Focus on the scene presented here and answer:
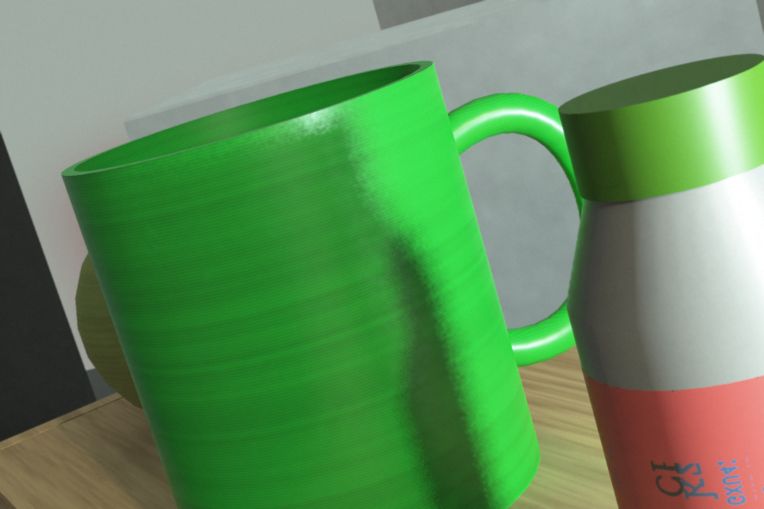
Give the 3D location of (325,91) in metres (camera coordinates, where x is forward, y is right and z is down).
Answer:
(0.328, -0.015, -0.044)

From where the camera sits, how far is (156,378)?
27.2 cm

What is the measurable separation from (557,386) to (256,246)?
4.98 inches

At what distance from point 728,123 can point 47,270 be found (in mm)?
2249

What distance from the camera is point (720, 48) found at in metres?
1.530

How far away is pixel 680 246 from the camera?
0.166 m

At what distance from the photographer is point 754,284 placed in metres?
0.164

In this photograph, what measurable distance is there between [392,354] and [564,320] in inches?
2.56

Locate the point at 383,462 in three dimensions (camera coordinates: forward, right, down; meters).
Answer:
(0.263, 0.000, 0.045)

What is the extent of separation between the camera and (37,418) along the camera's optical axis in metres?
2.359

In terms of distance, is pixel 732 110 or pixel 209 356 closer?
pixel 732 110

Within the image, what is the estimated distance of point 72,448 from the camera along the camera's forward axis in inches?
16.52

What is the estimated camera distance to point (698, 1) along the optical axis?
59.80 inches

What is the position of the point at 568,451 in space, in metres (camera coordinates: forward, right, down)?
(0.301, 0.046, 0.048)

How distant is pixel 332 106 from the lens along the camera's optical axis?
0.251 meters

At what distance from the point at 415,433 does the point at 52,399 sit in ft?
7.186

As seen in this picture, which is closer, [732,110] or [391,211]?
[732,110]

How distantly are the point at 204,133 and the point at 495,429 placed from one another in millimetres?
115

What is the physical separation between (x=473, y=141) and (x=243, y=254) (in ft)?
0.241

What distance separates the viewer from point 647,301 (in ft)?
0.551
